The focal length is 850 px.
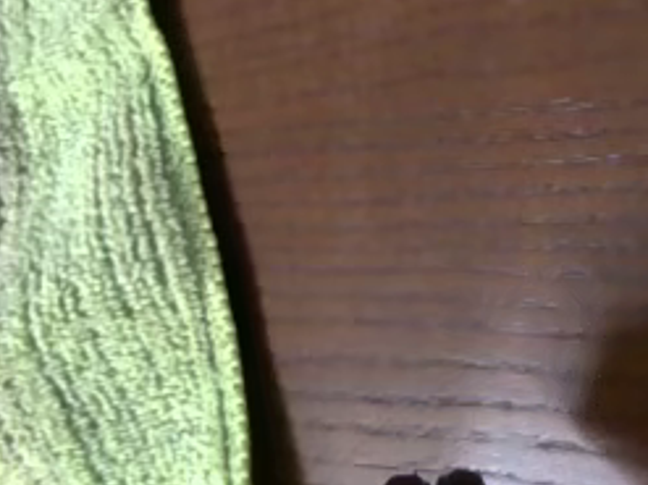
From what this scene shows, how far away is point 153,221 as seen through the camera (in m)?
0.148

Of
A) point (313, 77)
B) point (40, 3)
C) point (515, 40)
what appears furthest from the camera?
point (40, 3)

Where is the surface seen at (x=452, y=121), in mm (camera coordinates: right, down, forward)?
(19, -17, 121)

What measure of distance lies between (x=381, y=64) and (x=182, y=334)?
0.055 m

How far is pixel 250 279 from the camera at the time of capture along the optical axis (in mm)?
143

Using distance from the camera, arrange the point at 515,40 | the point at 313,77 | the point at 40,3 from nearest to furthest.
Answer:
the point at 515,40
the point at 313,77
the point at 40,3

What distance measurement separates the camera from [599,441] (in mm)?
109

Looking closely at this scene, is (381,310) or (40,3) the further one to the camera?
(40,3)

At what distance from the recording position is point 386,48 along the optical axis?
0.127 meters

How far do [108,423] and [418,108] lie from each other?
0.077 m

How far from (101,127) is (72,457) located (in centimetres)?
5.9

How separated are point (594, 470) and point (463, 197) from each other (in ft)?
0.136

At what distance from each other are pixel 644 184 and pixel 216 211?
7.3 centimetres

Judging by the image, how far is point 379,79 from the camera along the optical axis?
128mm

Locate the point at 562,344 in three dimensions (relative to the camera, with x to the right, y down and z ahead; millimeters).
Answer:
(32, 14, 112)

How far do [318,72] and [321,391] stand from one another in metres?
0.050

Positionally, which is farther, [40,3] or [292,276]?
[40,3]

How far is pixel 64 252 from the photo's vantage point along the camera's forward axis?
6.22 inches

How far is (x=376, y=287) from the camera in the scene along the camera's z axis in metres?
0.129

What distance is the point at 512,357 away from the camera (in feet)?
0.381

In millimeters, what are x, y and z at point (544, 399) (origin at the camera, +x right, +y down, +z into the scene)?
(30, 21, 114)

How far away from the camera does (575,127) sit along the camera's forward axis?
0.110m

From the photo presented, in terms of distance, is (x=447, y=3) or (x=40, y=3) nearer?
(x=447, y=3)
